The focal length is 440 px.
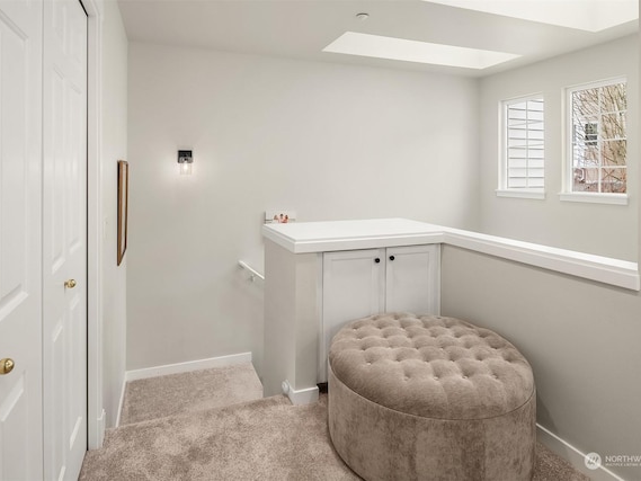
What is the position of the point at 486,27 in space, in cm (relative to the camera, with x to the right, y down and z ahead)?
(130, -167, 352)

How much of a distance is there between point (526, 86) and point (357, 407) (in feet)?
14.2

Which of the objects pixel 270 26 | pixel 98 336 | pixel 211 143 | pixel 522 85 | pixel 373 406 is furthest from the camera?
pixel 522 85

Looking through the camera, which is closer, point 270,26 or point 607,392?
point 607,392

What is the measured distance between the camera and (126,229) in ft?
11.2

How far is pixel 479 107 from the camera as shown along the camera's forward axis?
535cm

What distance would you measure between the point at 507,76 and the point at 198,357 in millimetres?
4421

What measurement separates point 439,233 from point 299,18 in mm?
1928

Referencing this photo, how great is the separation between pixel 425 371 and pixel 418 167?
3668mm

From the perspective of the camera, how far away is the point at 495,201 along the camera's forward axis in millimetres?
5275

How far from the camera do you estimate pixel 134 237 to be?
3.82 meters

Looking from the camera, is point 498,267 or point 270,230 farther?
point 270,230

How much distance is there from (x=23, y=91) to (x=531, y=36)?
3946mm

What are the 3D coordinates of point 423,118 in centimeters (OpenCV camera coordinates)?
(115, -136, 499)

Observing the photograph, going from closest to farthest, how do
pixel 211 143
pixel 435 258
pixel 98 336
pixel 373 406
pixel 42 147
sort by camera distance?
pixel 42 147 → pixel 373 406 → pixel 98 336 → pixel 435 258 → pixel 211 143

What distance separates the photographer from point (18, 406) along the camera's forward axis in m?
1.05

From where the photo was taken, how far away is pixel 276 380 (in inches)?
102

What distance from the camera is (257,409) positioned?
218cm

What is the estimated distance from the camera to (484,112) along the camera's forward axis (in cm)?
529

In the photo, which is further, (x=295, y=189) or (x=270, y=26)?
(x=295, y=189)

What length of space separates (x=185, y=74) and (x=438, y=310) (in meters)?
2.96

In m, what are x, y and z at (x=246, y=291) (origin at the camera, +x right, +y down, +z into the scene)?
(-0.72, 0.49, 4.27)

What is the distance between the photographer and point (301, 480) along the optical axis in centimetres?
169
